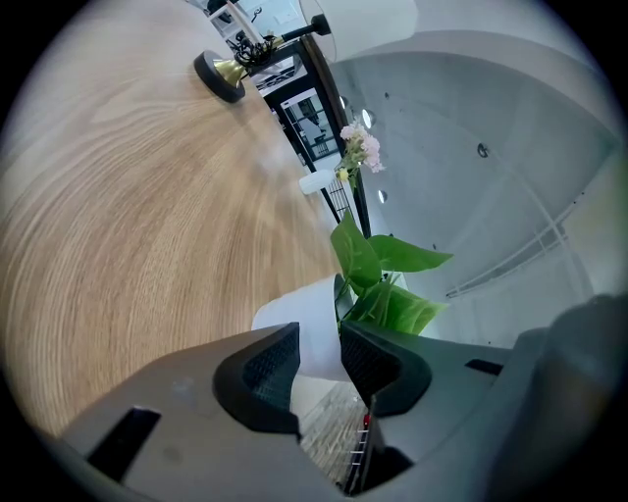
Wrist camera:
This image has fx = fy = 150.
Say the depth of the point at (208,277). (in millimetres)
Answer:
115mm.
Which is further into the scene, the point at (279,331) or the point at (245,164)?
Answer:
The point at (245,164).
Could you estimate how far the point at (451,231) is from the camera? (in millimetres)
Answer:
2991mm.
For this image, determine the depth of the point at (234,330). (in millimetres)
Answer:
121mm.
